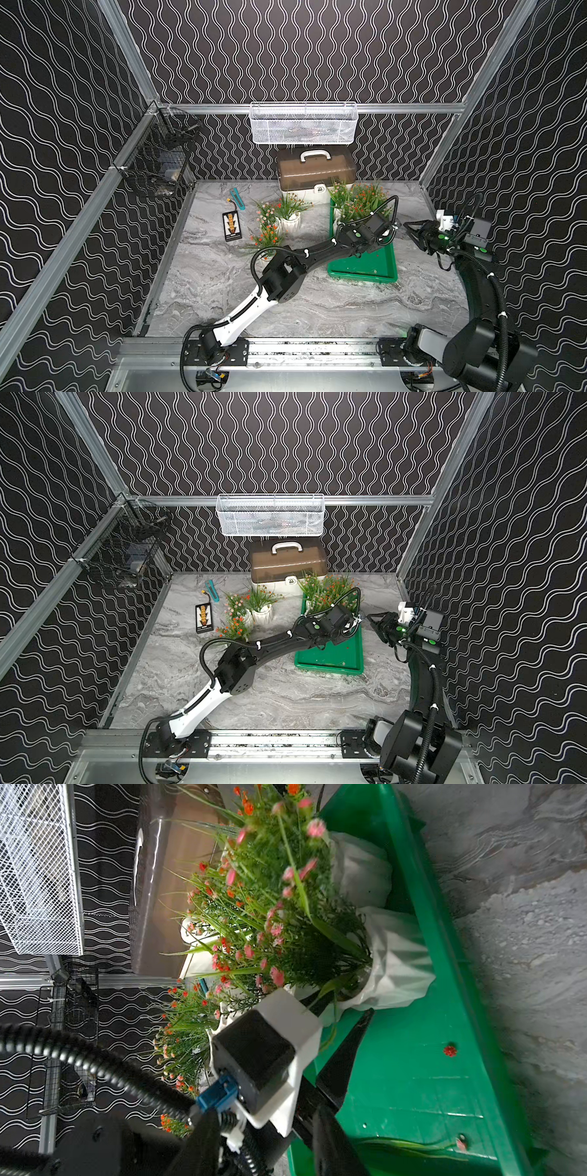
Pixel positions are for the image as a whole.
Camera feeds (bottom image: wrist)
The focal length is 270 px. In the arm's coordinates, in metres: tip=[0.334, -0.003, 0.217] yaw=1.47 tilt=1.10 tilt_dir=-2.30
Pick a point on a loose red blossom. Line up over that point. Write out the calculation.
Loose red blossom: at (450, 1052)
Where the gripper would land: (496, 1059)
Error right in the picture ≈ -0.034 m
Error up in the picture ≈ -0.001 m
Picture right, in the arm's axes = (cos(yaw), sin(yaw)) = (cos(1.47), sin(1.47)) = (0.101, 0.995)
Picture up, in the arm's axes = (-sin(yaw), cos(yaw)) = (-0.995, 0.101)
Move = error right * picture right + error up * picture up = -0.034 * (0.101, 0.995) + (-0.001) * (-0.995, 0.101) = (-0.002, -0.034) m
New position = tip + move = (0.334, -0.003) + (-0.002, -0.034) = (0.332, -0.037) m
Distance to move = sqrt((-0.002)^2 + (-0.034)^2) = 0.034 m
Lined up to begin with (within 0.02 m)? 0.034 >= 0.02, so no
